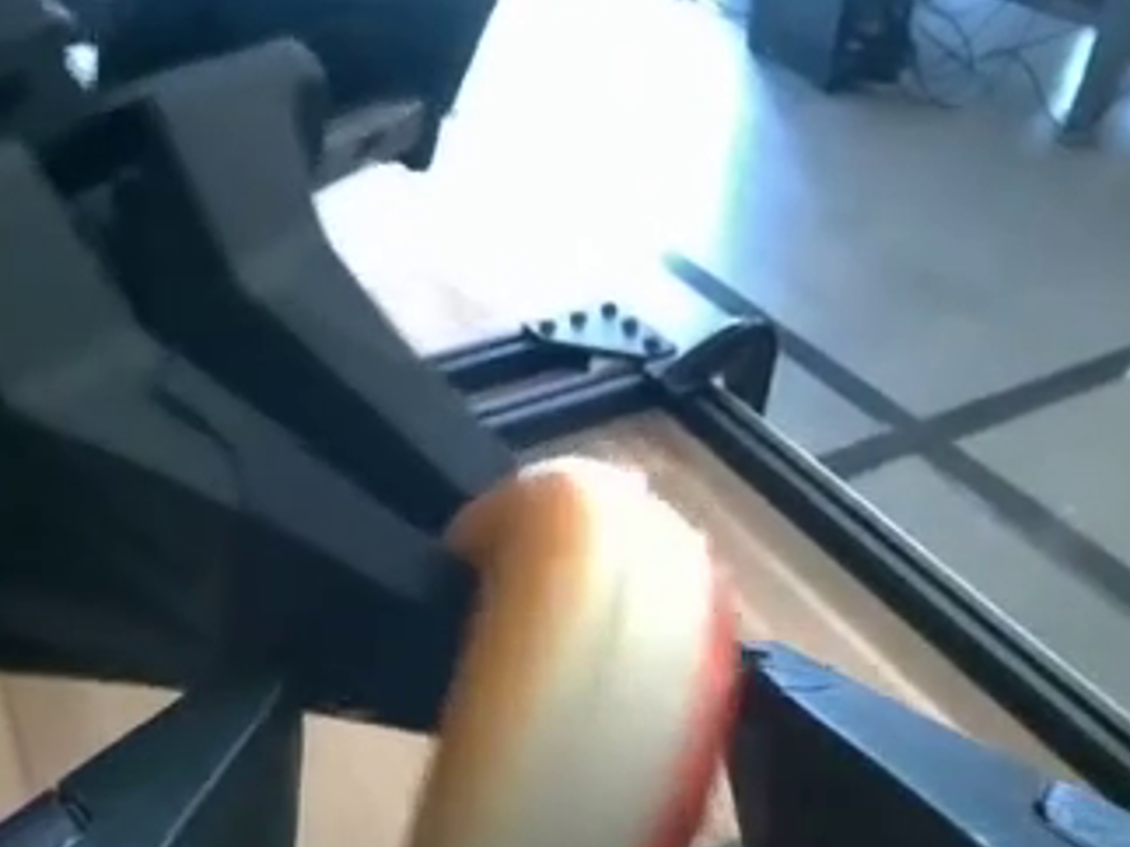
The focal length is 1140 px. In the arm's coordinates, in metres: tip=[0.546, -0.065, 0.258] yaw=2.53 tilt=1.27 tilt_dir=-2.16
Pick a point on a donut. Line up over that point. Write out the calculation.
Donut: at (561, 726)
Going straight down, the gripper lands: below the image
Gap right in the image ≈ 0.001 m
Gap up in the image ≈ -0.012 m (measured in the arm's xy plane; from this camera angle, the point appears above the landing spot)
Image right, in the arm's axes = (cos(yaw), sin(yaw)) = (cos(2.53), sin(2.53)) = (-0.819, 0.574)
Image up, in the arm's axes = (-sin(yaw), cos(yaw)) = (-0.574, -0.819)
Move = gap right * image right + gap up * image up = 0.001 * (-0.819, 0.574) + (-0.012) * (-0.574, -0.819) = (0.006, 0.010) m
Target = tip + move = (0.546, -0.065) + (0.006, 0.010) = (0.552, -0.055) m
Distance to move = sqrt(0.006^2 + 0.010^2) = 0.012 m
Lined up before moving (within 0.02 m)? 0.012 < 0.02, so yes
